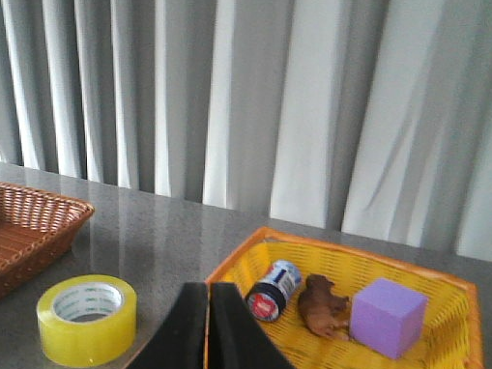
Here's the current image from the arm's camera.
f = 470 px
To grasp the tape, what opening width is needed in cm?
About 10.8 cm
